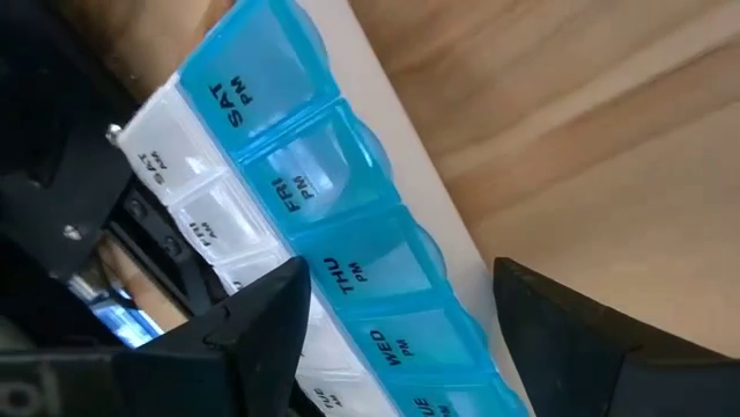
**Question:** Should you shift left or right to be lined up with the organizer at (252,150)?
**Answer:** left

